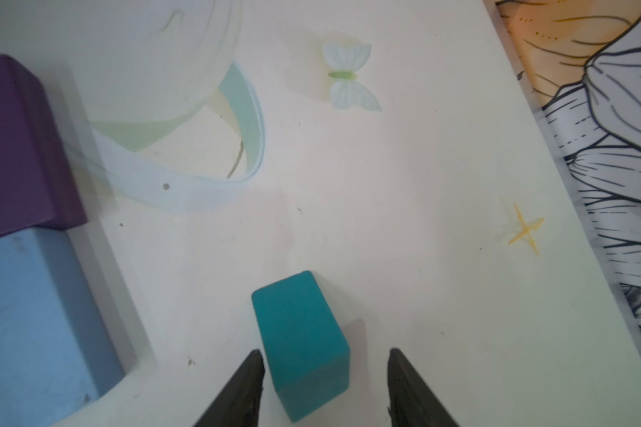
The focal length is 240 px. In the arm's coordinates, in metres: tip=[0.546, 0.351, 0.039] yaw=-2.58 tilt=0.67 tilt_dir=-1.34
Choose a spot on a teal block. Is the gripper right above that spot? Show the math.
Teal block: at (303, 340)
Going straight down, the gripper lands at: (326, 359)
Error right in the picture ≈ -0.010 m
Error up in the picture ≈ 0.008 m
Picture right, in the arm's axes = (cos(yaw), sin(yaw)) = (cos(-2.58), sin(-2.58)) = (-0.846, -0.533)
Picture up, in the arm's axes = (-sin(yaw), cos(yaw)) = (0.533, -0.846)
Move = error right × picture right + error up × picture up = -0.010 × (-0.846, -0.533) + 0.008 × (0.533, -0.846) = (0.013, -0.001) m
Target = tip + move = (0.546, 0.351) + (0.013, -0.001) = (0.559, 0.350) m
Distance to move = √(0.013² + (-0.001)²) = 0.013 m
Lined up (within 0.02 m)? 0.013 < 0.02, so yes
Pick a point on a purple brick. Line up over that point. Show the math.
Purple brick: at (40, 168)
Going straight down, the gripper lands at: (326, 359)
Error right in the picture ≈ -0.105 m
Error up in the picture ≈ 0.065 m
Picture right, in the arm's axes = (cos(yaw), sin(yaw)) = (cos(-2.58), sin(-2.58)) = (-0.846, -0.533)
Picture up, in the arm's axes = (-sin(yaw), cos(yaw)) = (0.533, -0.846)
Move = error right × picture right + error up × picture up = -0.105 × (-0.846, -0.533) + 0.065 × (0.533, -0.846) = (0.123, 0.001) m
Target = tip + move = (0.546, 0.351) + (0.123, 0.001) = (0.669, 0.352) m
Distance to move = √(0.123² + 0.001²) = 0.123 m
Lined up before moving (within 0.02 m)? 0.123 ≥ 0.02, so no
